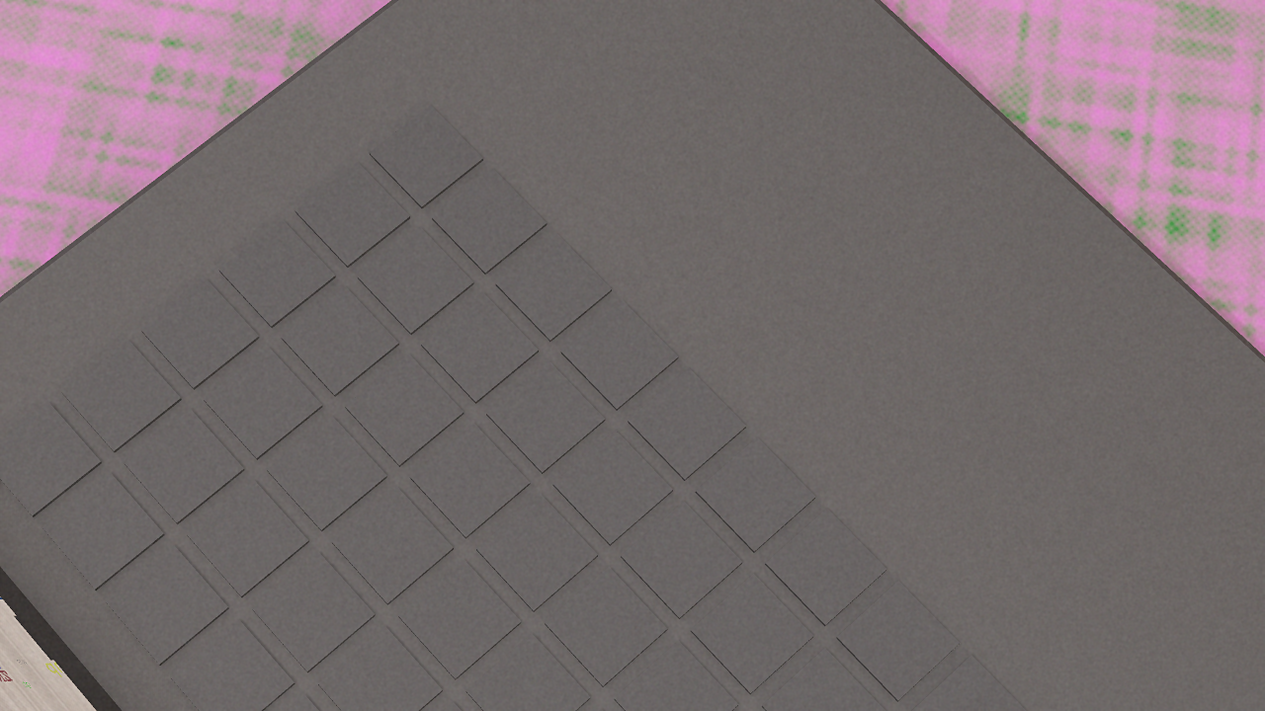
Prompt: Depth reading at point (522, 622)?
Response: Roughly 16.6 inches from the viewpoint.

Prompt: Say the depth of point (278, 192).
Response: Approximately 17.8 inches.

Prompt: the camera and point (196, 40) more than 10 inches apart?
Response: Yes

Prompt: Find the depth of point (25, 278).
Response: Approximately 17.6 inches.

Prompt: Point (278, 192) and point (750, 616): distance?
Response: About 4.9 inches, straight-line.

